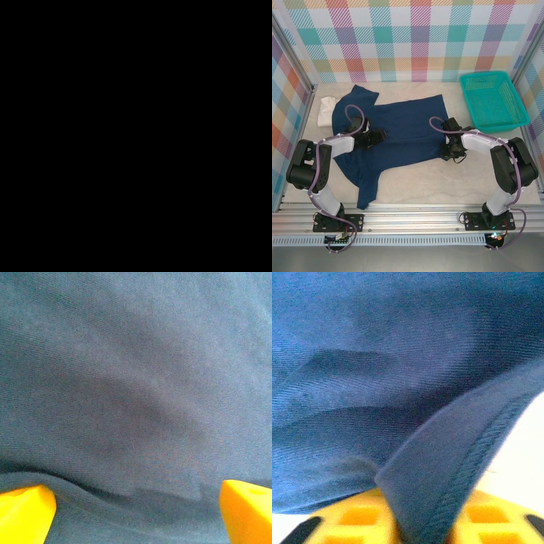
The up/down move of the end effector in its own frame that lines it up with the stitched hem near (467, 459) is 2.9 cm up.
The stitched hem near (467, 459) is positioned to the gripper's right.
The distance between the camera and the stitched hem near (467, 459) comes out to 6.7 cm.
